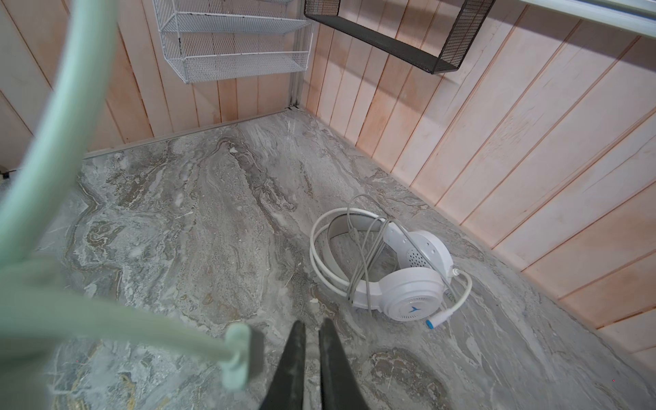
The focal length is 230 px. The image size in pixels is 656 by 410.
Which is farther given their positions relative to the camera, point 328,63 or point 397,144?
point 328,63

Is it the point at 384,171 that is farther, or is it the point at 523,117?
the point at 384,171

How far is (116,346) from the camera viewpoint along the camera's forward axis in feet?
0.911

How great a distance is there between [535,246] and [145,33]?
35.69 inches

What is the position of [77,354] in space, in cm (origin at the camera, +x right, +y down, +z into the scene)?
(-27.3, 16.9, 26.7)

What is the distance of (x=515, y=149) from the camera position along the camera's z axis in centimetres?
44.0

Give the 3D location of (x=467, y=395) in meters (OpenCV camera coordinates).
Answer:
(0.211, 0.246, 0.310)

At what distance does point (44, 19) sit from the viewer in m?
0.390

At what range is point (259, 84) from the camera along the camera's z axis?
722 millimetres

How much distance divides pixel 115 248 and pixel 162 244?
2.51 inches

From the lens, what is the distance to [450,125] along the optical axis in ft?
1.665

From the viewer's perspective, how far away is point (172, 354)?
0.927ft

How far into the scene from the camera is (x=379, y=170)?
0.614 m

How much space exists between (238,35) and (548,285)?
87.7cm

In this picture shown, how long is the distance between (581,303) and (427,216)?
1.003ft

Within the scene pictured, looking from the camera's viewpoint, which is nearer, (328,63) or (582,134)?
(582,134)

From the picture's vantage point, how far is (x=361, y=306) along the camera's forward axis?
0.337 metres
